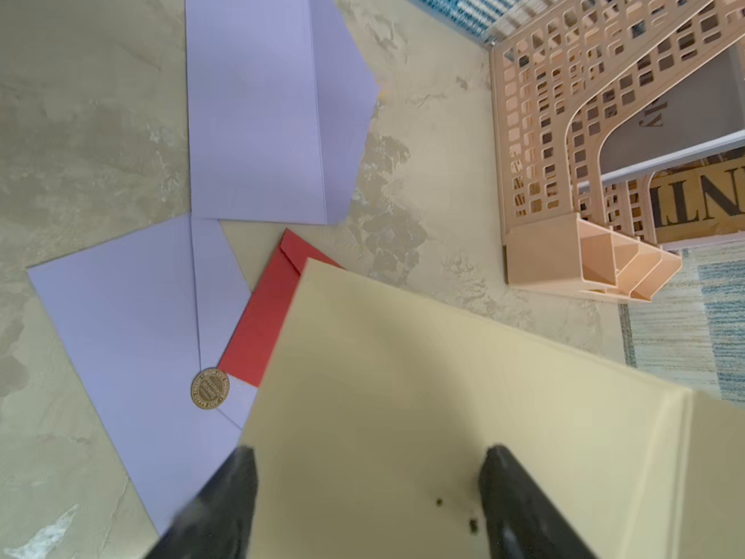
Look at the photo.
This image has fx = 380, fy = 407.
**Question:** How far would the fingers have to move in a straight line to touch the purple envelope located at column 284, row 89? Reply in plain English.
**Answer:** The distance from the fingertips to the purple envelope located at column 284, row 89 is 29.9 cm.

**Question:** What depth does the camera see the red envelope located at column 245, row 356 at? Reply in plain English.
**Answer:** The picture puts the red envelope located at column 245, row 356 at a depth of 27.1 cm.

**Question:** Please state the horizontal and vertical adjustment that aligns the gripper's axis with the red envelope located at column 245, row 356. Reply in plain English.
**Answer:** The in-plane displacement from the gripper axis to the red envelope located at column 245, row 356 amounts to 9.1 cm left and 9.9 cm down.

